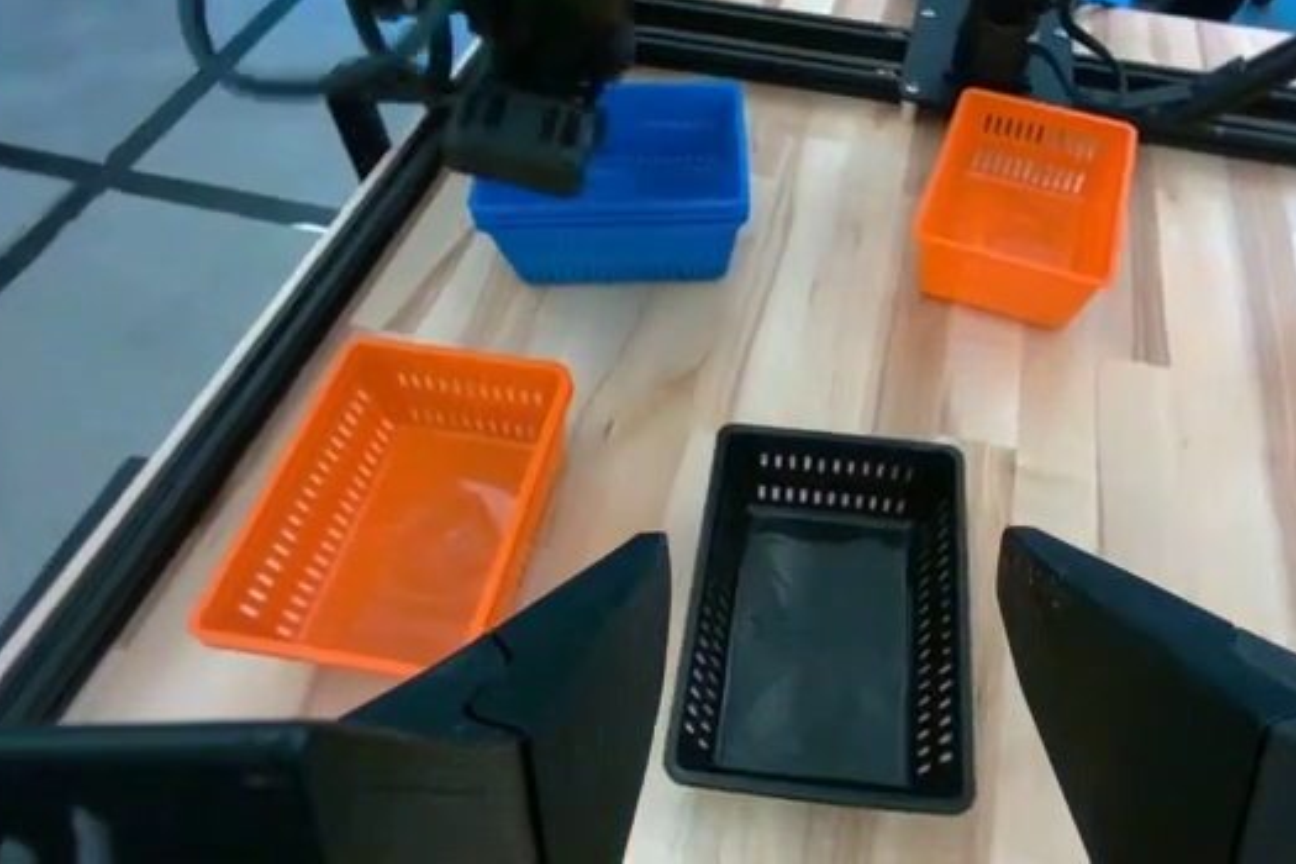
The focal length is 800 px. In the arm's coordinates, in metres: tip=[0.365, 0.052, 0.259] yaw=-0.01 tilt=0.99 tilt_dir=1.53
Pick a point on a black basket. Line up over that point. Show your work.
Black basket: pixel (828, 606)
Going straight down, the gripper lands: below the picture
Offset right in the picture ≈ 0.031 m
Offset up in the picture ≈ 0.109 m
Picture right, in the arm's axes = (cos(yaw), sin(yaw)) = (cos(-0.01), sin(-0.01)) = (1.000, -0.010)
Picture up, in the arm's axes = (-sin(yaw), cos(yaw)) = (0.010, 1.000)
Move = offset right × picture right + offset up × picture up = 0.031 × (1.000, -0.010) + 0.109 × (0.010, 1.000) = (0.032, 0.109) m
Target = tip + move = (0.365, 0.052) + (0.032, 0.109) = (0.397, 0.161) m
Length of the move = √(0.032² + 0.109²) = 0.114 m
Lined up to begin with (within 0.02 m)? 0.114 ≥ 0.02, so no
